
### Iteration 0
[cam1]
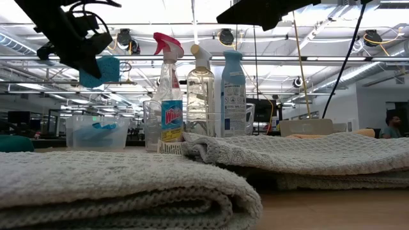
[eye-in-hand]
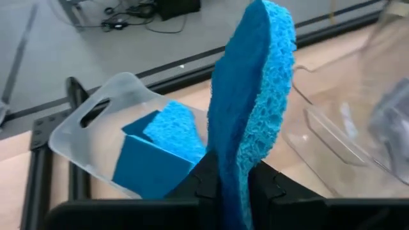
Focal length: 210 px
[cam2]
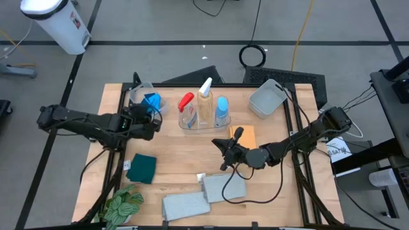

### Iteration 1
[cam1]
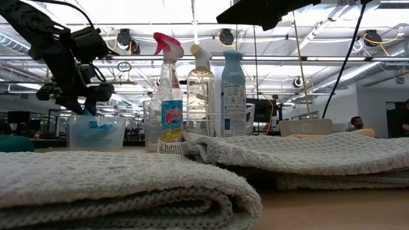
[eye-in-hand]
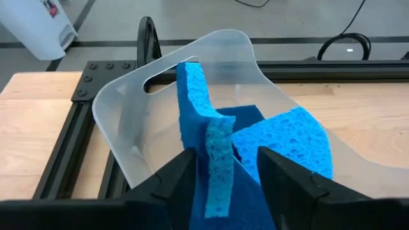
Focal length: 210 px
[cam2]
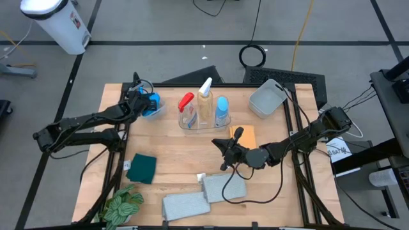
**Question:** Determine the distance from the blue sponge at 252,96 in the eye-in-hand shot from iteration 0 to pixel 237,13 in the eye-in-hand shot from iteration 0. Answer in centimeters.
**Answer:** approx. 229.8 cm

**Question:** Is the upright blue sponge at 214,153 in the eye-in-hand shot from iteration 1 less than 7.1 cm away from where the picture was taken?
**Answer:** no

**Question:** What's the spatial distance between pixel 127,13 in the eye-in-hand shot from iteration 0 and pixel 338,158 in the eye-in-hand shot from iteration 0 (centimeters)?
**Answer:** approx. 249.0 cm

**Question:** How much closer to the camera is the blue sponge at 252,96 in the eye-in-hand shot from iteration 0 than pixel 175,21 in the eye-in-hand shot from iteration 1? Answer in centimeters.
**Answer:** 162.4 cm

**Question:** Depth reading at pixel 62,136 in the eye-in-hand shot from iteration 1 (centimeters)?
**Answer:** approx. 20.2 cm

